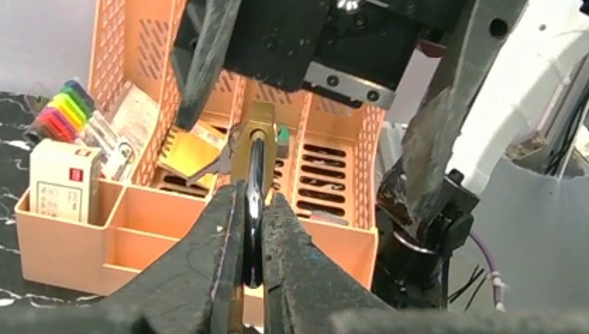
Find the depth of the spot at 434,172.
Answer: 216 mm.
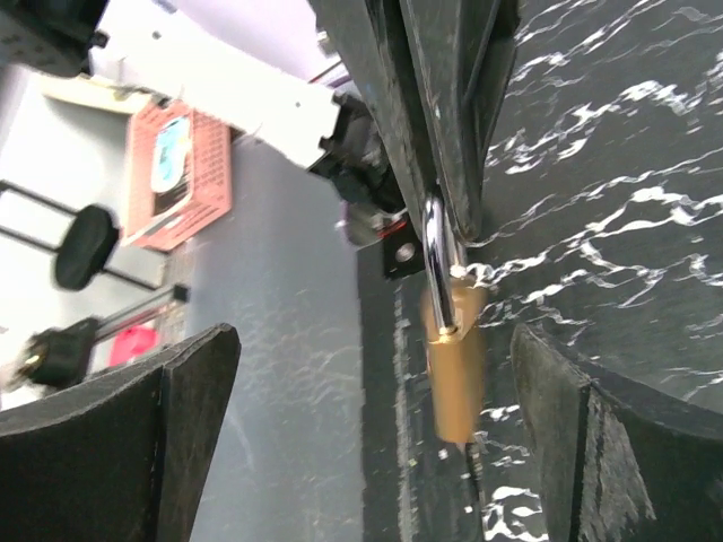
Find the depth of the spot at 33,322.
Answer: 1887 mm.
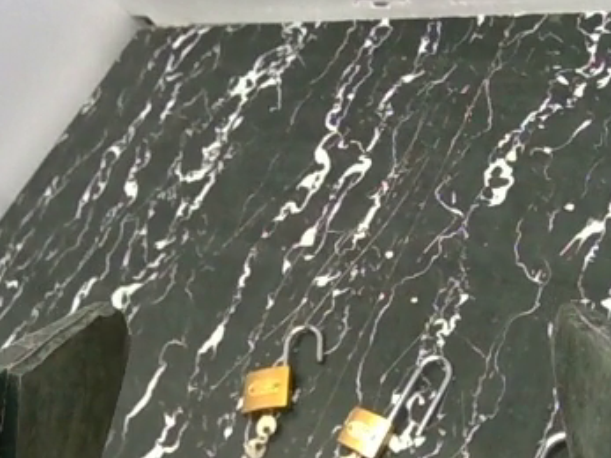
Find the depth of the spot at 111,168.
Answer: 824 mm.
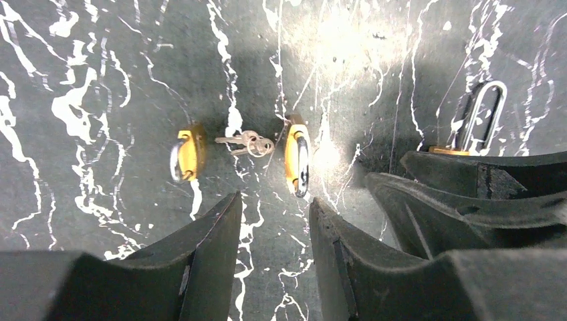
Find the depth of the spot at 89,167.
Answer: 236 mm.
